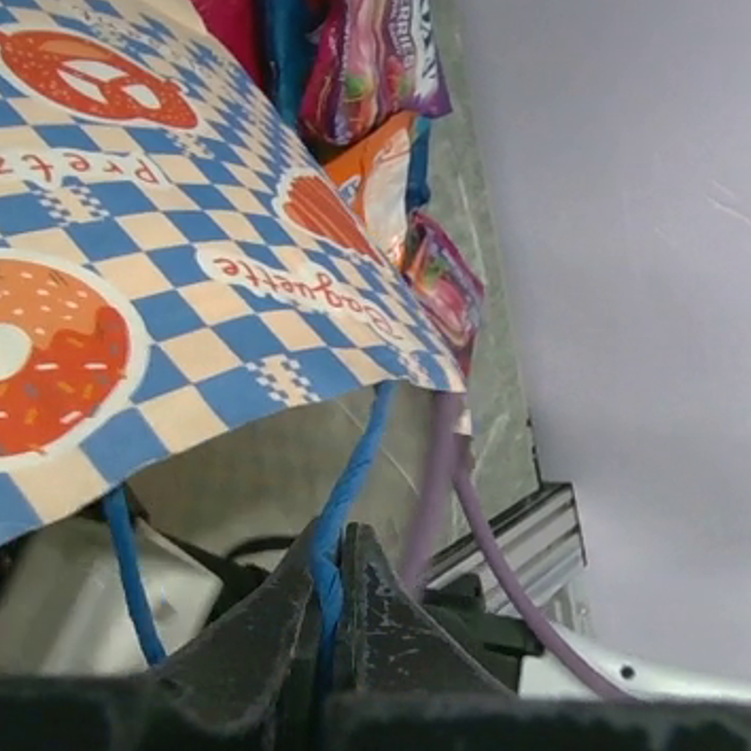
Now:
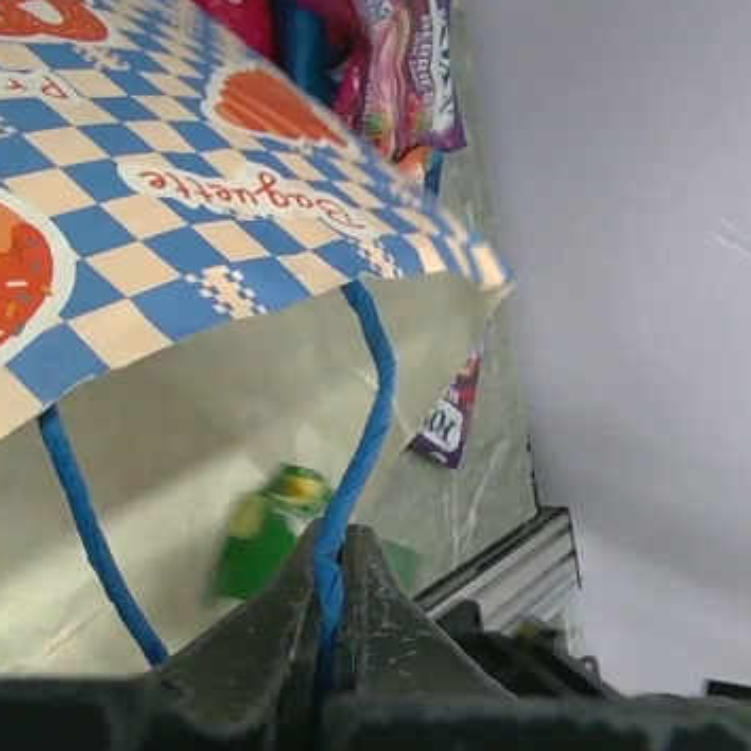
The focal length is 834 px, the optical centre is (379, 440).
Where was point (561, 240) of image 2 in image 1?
[554, 211]
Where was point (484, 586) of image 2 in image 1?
[486, 559]
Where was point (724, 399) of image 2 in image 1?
[723, 364]
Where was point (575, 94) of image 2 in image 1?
[564, 63]
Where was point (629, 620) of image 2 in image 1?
[635, 593]
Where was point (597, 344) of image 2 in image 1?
[594, 314]
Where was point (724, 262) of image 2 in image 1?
[718, 224]
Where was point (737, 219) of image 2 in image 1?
[729, 180]
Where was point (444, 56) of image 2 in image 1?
[425, 19]
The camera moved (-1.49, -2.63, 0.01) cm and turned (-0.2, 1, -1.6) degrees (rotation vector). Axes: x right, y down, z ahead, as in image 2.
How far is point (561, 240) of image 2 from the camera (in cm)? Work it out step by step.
In image 1: (554, 211)
Lens distortion: small
Without the rotation = (554, 211) rotated by (0.2, -1, 1.6) degrees = (545, 213)
Parallax in y = 213 - 240 = -27 px
Pixels from centre = 213 - 440 = -227 px
Depth = (focal length * move down - pixels from centre * move ahead) / parallax = (834 * (-2.63) - (-227) * 0.01) / (-27) = (-2193.42 - (-2.27)) / (-27) = -2191.15 / (-27) = 81.2 cm
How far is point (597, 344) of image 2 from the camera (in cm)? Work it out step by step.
In image 1: (594, 314)
Lens distortion: small
Without the rotation = (594, 314) rotated by (0.2, -1, 1.6) degrees = (582, 317)
Parallax in y = 317 - 344 = -27 px
Pixels from centre = 317 - 440 = -123 px
Depth = (focal length * move down - pixels from centre * move ahead) / parallax = (834 * (-2.63) - (-123) * 0.01) / (-27) = (-2193.42 - (-1.23)) / (-27) = -2192.19 / (-27) = 81.2 cm
